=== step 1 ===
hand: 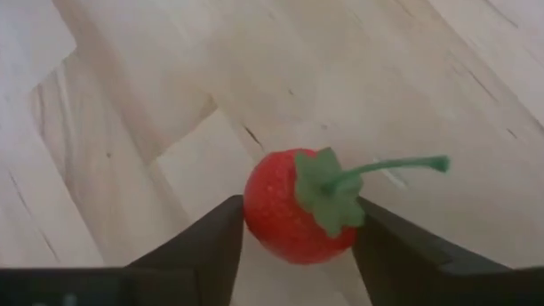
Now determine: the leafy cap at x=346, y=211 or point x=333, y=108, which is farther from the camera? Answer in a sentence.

Of the leafy cap at x=346, y=211 and point x=333, y=108, the one with the larger depth is point x=333, y=108.

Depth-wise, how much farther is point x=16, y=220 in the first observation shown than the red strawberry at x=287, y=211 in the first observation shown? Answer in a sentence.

The additional distance from the camera to point x=16, y=220 in the first observation shown, beyond the red strawberry at x=287, y=211 in the first observation shown, is 7.2 cm.

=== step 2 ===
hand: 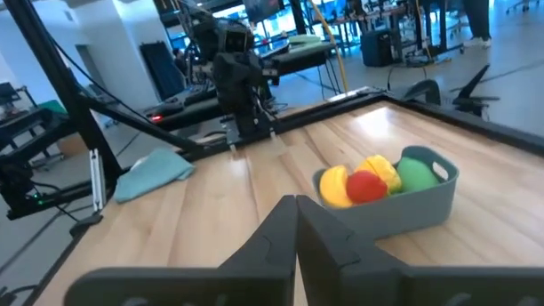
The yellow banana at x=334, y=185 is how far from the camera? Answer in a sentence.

The camera sees the yellow banana at x=334, y=185 at a depth of 34.5 cm.

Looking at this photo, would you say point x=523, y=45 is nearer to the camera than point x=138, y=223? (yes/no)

No.

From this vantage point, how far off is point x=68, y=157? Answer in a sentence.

Point x=68, y=157 lies at roughly 416.1 cm from the camera.

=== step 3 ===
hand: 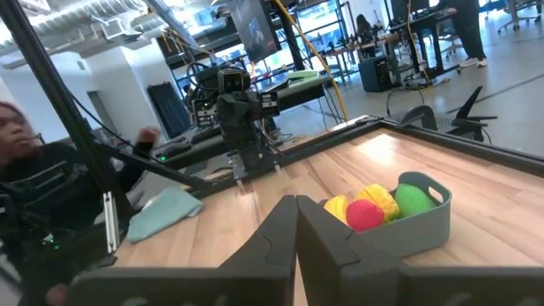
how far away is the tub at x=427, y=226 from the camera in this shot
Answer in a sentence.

The estimated depth of the tub at x=427, y=226 from the camera is 32.3 cm.

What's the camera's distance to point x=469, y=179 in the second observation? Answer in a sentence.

Point x=469, y=179 in the second observation appears at a camera distance of 38.6 cm.

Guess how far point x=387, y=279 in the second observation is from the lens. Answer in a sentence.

From the lens, point x=387, y=279 in the second observation is about 4.2 cm away.

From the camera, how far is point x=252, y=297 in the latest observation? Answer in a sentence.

Point x=252, y=297 in the latest observation is at a depth of 3.4 cm.

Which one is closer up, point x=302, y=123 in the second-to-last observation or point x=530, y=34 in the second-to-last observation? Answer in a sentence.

Between point x=530, y=34 in the second-to-last observation and point x=302, y=123 in the second-to-last observation, the nearer to the camera turns out to be point x=302, y=123 in the second-to-last observation.

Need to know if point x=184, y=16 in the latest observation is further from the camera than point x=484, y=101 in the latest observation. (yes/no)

Yes.

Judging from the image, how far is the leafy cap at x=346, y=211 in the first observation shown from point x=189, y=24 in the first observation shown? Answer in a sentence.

The distance from the leafy cap at x=346, y=211 in the first observation shown to point x=189, y=24 in the first observation shown is 11.3 cm.

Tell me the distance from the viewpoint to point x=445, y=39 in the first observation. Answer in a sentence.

Relative to the camera, point x=445, y=39 in the first observation sits at a depth of 10.9 cm.

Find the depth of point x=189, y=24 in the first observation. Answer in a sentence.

The estimated depth of point x=189, y=24 in the first observation from the camera is 13.8 cm.

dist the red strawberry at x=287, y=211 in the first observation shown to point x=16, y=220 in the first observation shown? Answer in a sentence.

Between the red strawberry at x=287, y=211 in the first observation shown and point x=16, y=220 in the first observation shown, the distance is 16.5 cm.

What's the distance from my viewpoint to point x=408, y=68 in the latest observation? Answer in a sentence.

The range from the camera to point x=408, y=68 in the latest observation is 432.7 cm.

